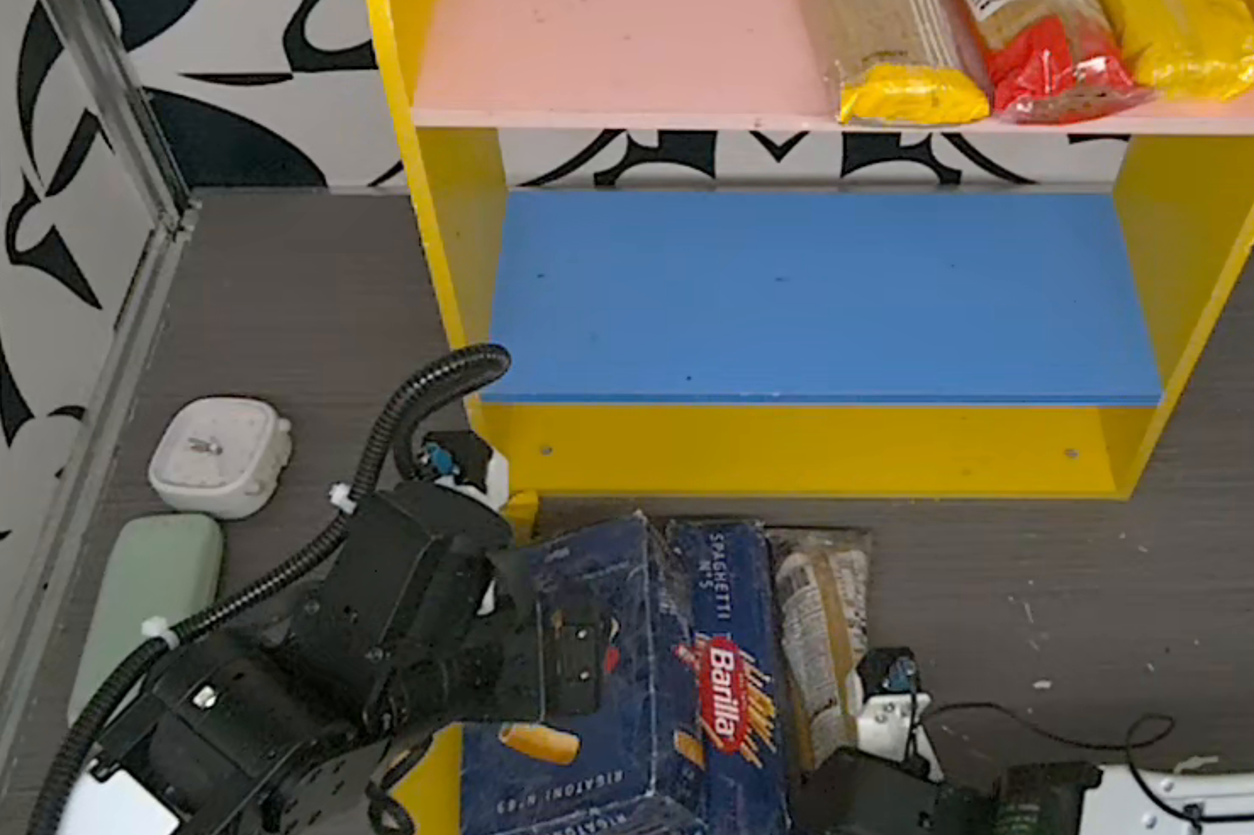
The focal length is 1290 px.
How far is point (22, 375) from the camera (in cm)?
102.6
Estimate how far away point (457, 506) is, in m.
0.574
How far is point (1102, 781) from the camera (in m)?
0.592
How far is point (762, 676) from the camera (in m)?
0.868
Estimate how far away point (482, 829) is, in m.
0.784
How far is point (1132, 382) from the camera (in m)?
0.914
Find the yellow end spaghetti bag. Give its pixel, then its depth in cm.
(1183, 11), 71.9 cm
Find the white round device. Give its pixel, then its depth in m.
(214, 455), 1.001 m
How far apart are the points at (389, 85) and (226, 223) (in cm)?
62.7
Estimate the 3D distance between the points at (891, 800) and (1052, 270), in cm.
47.4
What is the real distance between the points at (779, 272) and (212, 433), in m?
0.465
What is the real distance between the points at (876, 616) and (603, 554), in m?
0.225
